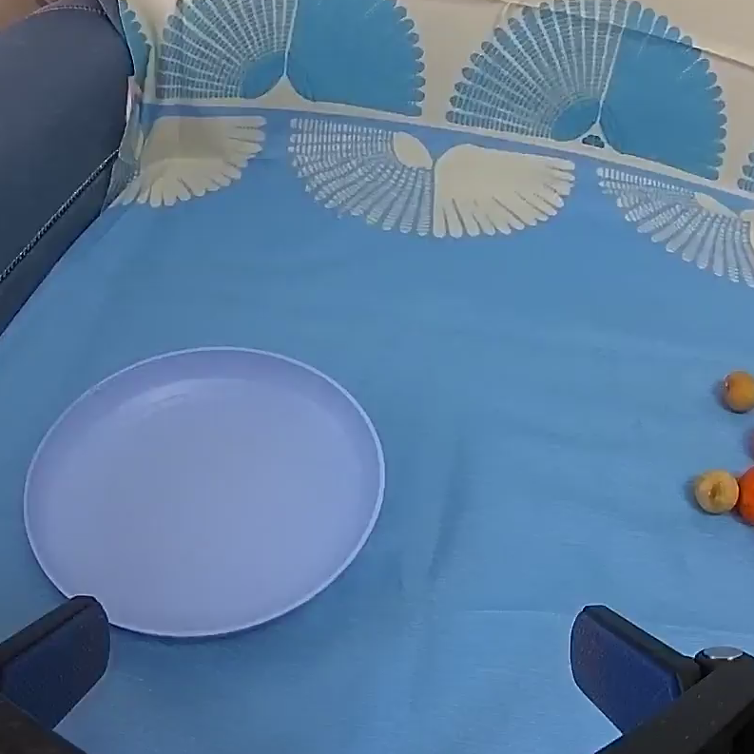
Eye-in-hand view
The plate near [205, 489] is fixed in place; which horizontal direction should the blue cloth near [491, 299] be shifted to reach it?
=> Left.
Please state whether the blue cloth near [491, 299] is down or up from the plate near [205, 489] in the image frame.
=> Up.
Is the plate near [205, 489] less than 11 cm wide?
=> No.
